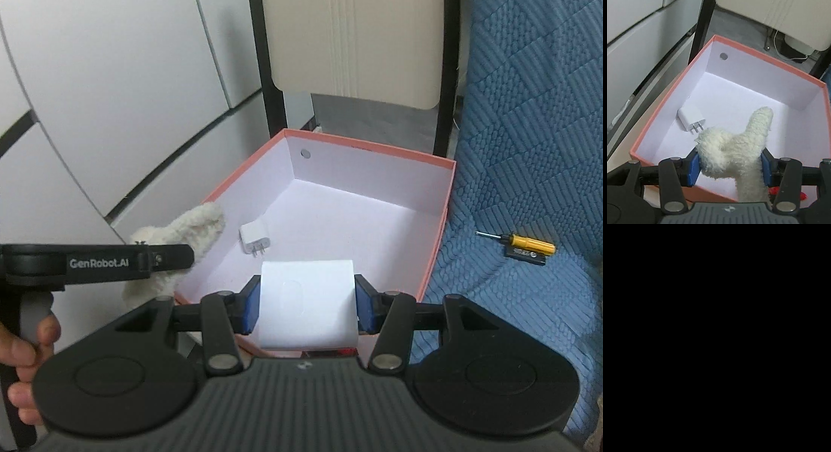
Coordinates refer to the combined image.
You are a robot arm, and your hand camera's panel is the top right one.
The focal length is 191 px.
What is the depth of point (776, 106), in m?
0.51
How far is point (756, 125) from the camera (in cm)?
15.6
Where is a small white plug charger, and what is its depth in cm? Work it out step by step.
Location: (691, 118)
Edge pixels: (682, 124), (700, 112)
Size in pixels = √((700 − 682)² + (124 − 112)²) = 22 px
Physical size ≈ 4.3 cm
Distance from the camera = focal length × physical size ÷ size in pixels = 191 × 4.3 ÷ 22 = 37.3 cm
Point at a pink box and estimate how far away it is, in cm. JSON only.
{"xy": [827, 110], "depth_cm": 38.9}
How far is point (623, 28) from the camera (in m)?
0.33
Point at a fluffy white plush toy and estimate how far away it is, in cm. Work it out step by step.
Location: (739, 147)
Edge pixels: (697, 151), (761, 154)
Size in pixels = √((761 − 697)² + (154 − 151)²) = 64 px
Physical size ≈ 4.6 cm
Distance from the camera = focal length × physical size ÷ size in pixels = 191 × 4.6 ÷ 64 = 13.7 cm
